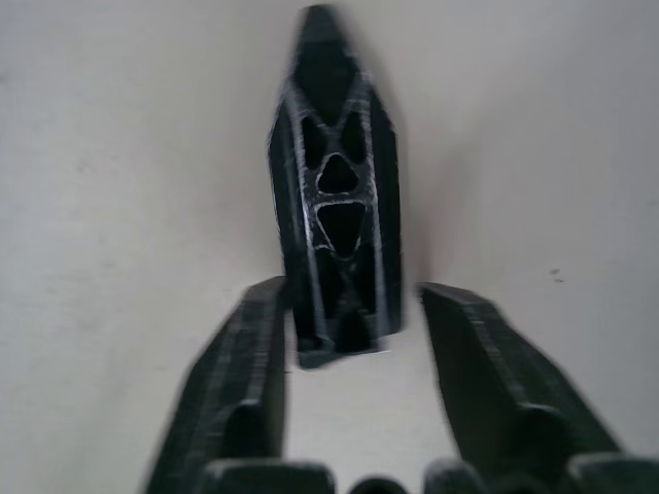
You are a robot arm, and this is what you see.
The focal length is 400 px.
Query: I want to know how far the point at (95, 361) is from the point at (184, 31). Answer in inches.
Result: About 3.6 in, straight-line.
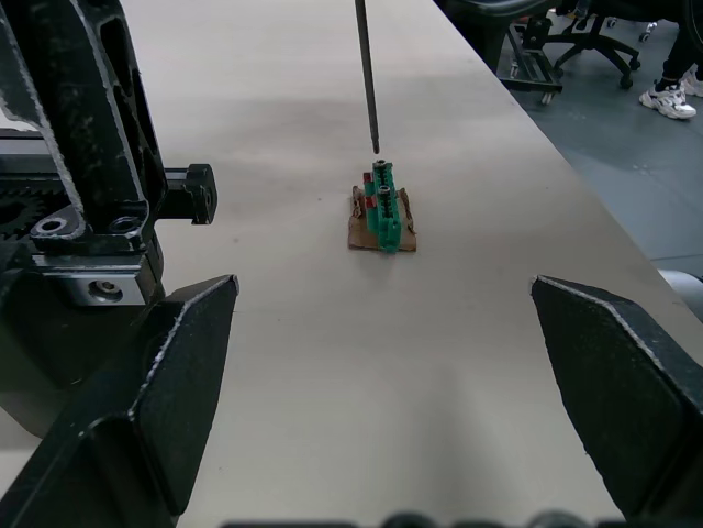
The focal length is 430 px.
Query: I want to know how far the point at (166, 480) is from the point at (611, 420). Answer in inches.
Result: About 2.8 in, straight-line.
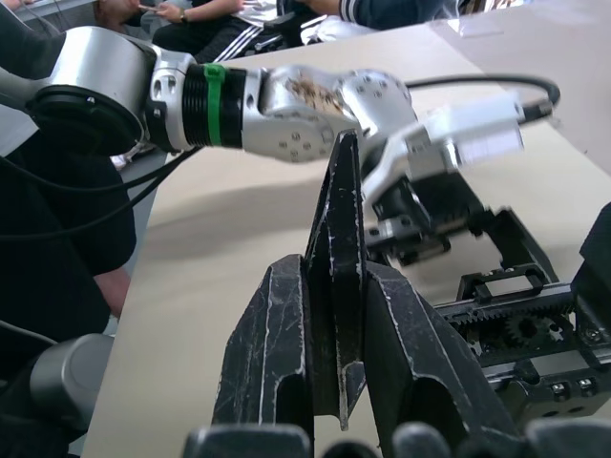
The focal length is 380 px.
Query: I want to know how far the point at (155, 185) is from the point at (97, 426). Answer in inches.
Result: About 7.7 in, straight-line.
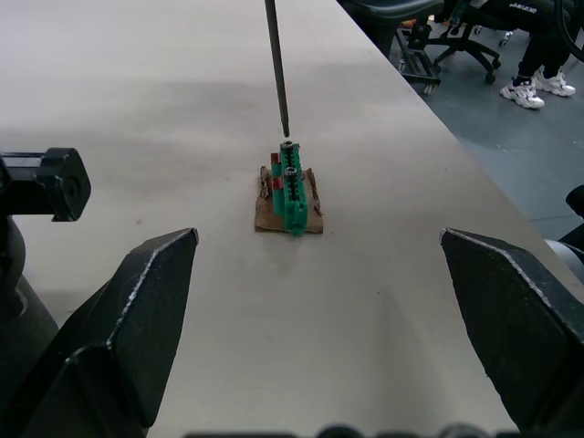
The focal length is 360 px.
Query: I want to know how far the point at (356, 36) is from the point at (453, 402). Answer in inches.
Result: About 12.8 in, straight-line.
